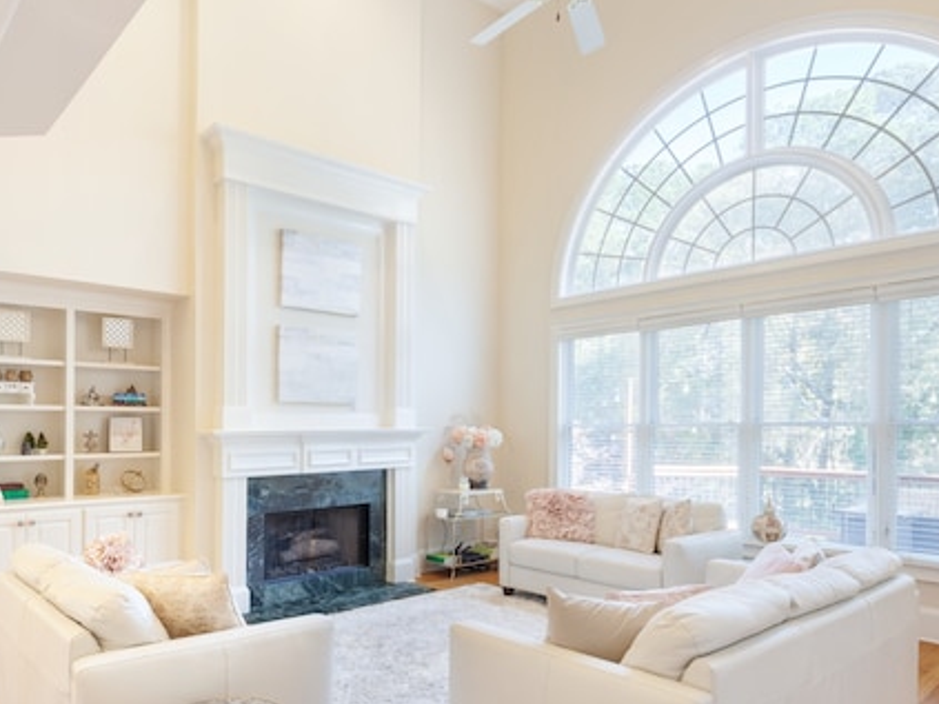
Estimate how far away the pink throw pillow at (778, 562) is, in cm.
281.6
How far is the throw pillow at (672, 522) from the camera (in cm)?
494.9
